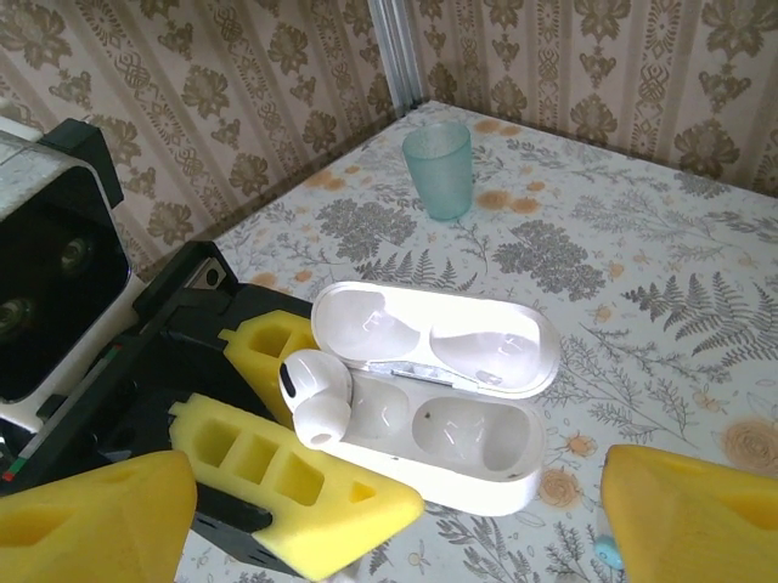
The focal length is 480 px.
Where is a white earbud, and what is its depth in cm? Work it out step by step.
Position in the image: (314, 379)
Edges: (304, 350), (336, 440)
Span in pixels = sqrt((336 - 304)**2 + (440 - 350)**2) = 96 px
Actual span ~ 2.2 cm
Distance from the camera = focal length * actual span / span in pixels = 480 * 2.2 / 96 = 11.0 cm
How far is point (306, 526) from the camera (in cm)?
10.5
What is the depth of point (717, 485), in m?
0.072
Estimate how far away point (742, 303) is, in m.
0.411
